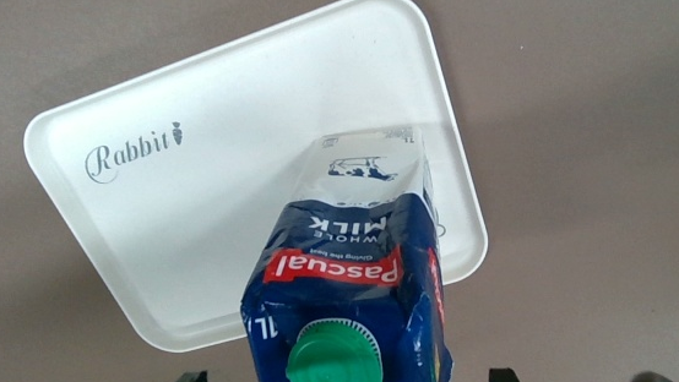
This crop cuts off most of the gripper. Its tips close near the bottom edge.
side offset from the fingertips to the tray located at (x=193, y=216) (inches; count right as positive) ... -5.2
the milk located at (x=352, y=327) distance from fingertips (inches) ... 0.7
gripper advance needed to reach the tray located at (x=193, y=216) (inches) ... 8.3
Cam-frame end effector up/down to face the tray located at (x=193, y=216) ... up
